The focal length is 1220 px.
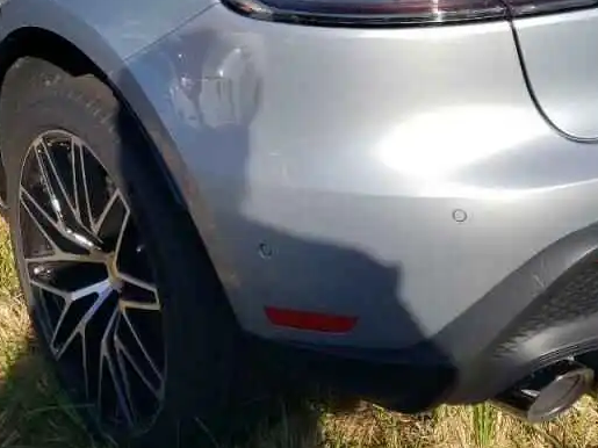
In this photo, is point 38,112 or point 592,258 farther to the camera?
point 38,112

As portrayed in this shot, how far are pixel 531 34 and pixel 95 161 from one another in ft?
3.04

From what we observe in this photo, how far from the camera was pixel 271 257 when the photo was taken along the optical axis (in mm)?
1863

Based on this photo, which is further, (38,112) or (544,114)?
(38,112)

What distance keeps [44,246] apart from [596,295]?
1261mm

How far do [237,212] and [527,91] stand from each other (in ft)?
1.57

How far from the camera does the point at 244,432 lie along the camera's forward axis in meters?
2.39

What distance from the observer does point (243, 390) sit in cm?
226

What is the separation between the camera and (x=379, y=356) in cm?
186

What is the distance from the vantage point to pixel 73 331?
2.58 metres

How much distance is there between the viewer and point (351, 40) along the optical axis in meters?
1.69

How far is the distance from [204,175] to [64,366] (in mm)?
914

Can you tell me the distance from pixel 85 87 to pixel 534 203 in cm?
91

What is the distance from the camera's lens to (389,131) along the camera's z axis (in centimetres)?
171

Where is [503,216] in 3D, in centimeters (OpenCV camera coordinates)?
(29, -1, 171)

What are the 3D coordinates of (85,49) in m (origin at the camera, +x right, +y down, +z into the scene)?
(-0.37, -0.30, 2.10)

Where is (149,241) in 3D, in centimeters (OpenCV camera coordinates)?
(-26, 3, 212)

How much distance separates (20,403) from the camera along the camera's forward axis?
2701mm

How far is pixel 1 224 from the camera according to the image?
3.61m

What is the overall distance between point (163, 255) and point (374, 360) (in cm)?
44
